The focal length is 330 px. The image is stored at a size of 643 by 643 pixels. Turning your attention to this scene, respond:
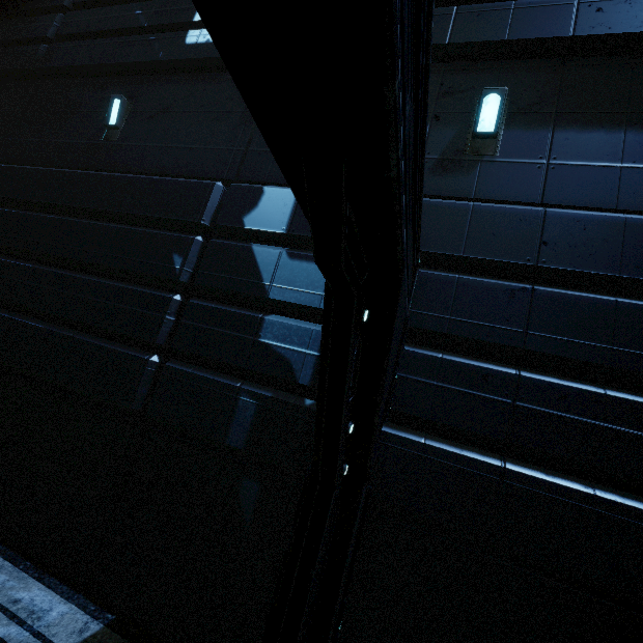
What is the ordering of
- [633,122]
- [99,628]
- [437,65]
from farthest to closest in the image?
[437,65] > [633,122] > [99,628]

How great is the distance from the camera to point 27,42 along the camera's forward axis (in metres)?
7.90

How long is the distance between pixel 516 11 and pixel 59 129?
27.7 ft

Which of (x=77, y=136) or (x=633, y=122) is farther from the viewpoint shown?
(x=77, y=136)

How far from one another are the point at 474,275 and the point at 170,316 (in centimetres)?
404

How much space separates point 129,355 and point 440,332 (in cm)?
417

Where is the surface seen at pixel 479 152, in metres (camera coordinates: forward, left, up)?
(4.38, -2.07, 2.20)

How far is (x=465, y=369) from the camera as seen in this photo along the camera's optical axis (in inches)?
139

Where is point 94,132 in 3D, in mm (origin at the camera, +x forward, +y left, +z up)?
(6581, 4494, 3744)

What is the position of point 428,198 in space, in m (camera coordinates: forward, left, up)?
(4.26, -1.36, 1.56)

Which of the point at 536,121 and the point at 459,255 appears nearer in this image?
the point at 459,255

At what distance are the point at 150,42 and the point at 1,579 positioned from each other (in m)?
9.04

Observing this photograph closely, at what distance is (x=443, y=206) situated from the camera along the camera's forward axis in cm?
408

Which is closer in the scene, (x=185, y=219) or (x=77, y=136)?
(x=185, y=219)

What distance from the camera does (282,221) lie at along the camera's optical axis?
4.62 metres

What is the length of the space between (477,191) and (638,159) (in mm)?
1724

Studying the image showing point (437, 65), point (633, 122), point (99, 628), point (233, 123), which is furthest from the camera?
point (233, 123)

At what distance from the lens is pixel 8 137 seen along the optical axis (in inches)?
288

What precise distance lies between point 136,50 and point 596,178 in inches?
325

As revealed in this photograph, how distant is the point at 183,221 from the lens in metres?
5.11

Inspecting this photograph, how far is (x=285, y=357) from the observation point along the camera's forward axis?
160 inches

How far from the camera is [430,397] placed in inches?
139

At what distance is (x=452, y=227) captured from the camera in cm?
398
